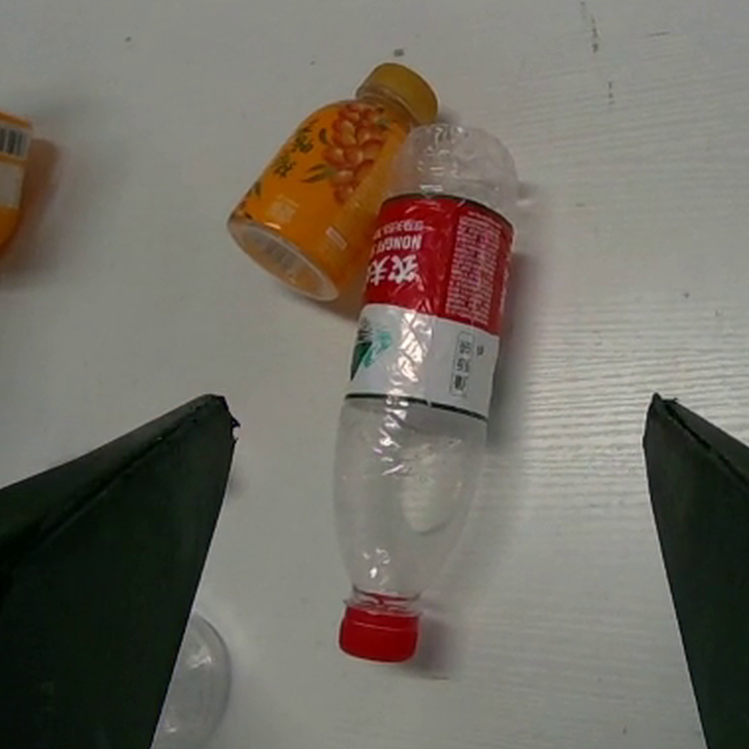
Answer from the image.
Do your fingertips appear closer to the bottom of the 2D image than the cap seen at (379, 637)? no
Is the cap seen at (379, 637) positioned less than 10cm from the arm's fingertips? no
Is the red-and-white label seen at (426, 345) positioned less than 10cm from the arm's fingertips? no
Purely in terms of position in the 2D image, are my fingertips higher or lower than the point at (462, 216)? lower
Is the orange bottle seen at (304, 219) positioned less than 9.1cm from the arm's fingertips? no
